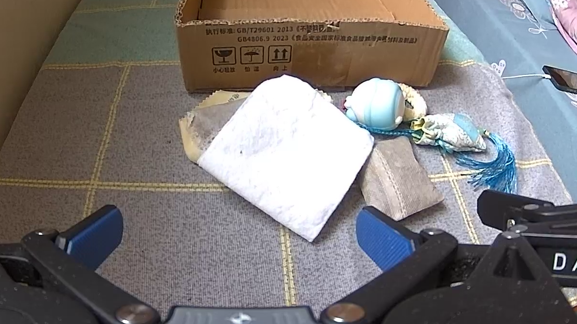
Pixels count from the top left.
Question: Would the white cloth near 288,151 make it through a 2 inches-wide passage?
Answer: No.

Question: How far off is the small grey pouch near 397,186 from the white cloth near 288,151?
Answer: 0.089 meters.

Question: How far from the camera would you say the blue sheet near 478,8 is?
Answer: 0.801 meters.

